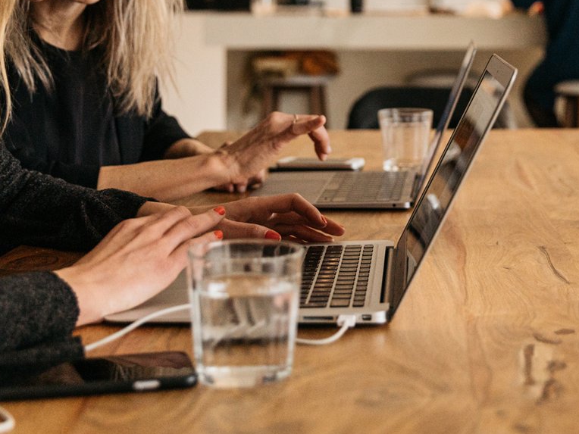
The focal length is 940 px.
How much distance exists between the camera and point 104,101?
1908 millimetres

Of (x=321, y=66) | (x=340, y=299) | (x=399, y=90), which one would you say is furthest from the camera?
(x=321, y=66)

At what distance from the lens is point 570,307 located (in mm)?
853

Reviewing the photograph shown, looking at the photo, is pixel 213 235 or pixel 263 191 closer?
pixel 213 235

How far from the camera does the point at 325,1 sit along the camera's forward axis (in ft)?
19.9

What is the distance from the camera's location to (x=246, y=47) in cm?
478

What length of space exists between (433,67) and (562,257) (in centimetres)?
491

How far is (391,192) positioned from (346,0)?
4813 millimetres

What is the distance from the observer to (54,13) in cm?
177

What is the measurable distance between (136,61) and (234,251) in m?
1.23

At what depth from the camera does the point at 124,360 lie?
28.0 inches

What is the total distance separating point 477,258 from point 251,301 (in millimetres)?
461

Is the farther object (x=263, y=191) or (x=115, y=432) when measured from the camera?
(x=263, y=191)

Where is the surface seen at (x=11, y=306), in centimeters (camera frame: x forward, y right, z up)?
(73, -21, -7)

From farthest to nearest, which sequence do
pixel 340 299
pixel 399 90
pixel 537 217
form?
pixel 399 90, pixel 537 217, pixel 340 299

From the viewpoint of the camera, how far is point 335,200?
1.41m

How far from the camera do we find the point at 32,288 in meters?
0.75

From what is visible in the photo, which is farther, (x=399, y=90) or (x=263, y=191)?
(x=399, y=90)

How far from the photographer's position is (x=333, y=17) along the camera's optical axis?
15.1ft

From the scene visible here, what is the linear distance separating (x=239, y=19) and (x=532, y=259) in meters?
3.77

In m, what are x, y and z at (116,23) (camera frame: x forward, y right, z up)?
(1.86, -0.34, 0.38)

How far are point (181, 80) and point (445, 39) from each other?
1.32m

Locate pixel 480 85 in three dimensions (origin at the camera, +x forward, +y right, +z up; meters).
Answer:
(0.99, 0.20, 0.14)
